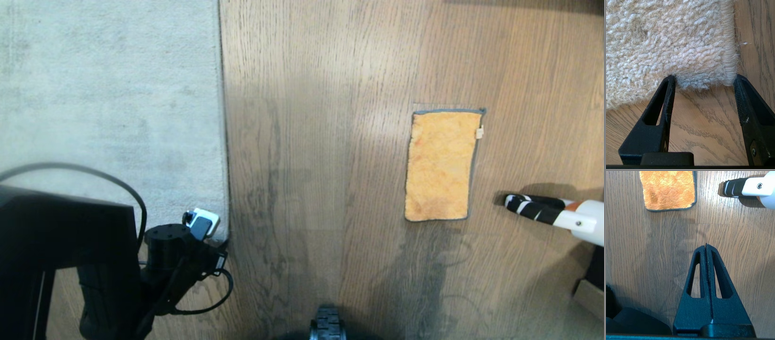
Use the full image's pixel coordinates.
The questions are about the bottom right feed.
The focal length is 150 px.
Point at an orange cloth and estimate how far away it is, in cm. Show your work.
Pixel: (667, 189)
Endpoints: (643, 191), (696, 191)
Span in pixels = 696 − 643 = 53 px
Real span ≈ 14.1 cm
Distance from the camera = focal length × real span / span in pixels = 150 × 14.1 / 53 = 39.9 cm
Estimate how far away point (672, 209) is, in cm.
41.4
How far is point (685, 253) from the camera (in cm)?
46.0
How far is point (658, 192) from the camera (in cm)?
39.6
